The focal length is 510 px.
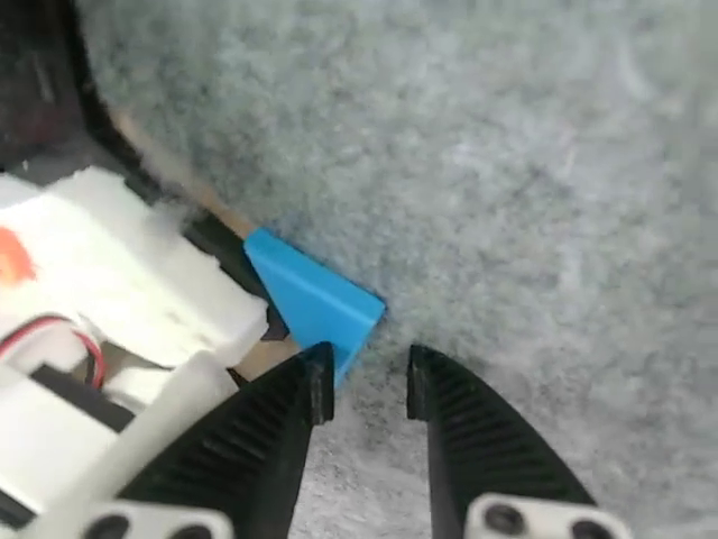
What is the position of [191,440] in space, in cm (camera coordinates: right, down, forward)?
(-2.8, 3.1, 9.0)

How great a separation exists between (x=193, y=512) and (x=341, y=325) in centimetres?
6.6

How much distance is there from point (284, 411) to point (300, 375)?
1.2 centimetres

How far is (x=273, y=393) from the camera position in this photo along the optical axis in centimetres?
10.4

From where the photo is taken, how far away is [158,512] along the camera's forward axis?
0.238 feet

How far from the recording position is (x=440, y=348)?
127 mm

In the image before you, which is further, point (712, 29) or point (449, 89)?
point (449, 89)

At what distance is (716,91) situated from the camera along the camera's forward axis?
7.3cm

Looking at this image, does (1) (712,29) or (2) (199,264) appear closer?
(1) (712,29)

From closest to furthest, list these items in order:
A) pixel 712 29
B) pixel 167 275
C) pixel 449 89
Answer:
pixel 712 29 → pixel 449 89 → pixel 167 275

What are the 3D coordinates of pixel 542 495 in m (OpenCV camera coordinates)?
(0.030, 0.036, 0.080)

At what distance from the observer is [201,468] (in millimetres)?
84

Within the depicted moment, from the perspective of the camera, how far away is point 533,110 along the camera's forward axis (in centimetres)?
8.5

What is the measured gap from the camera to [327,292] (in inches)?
5.10

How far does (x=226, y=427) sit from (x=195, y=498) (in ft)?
0.053

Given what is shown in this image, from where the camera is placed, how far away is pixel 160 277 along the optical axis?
134 millimetres

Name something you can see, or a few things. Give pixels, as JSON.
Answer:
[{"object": "blue triangle", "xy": [315, 297]}]

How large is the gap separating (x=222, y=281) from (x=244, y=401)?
50 mm
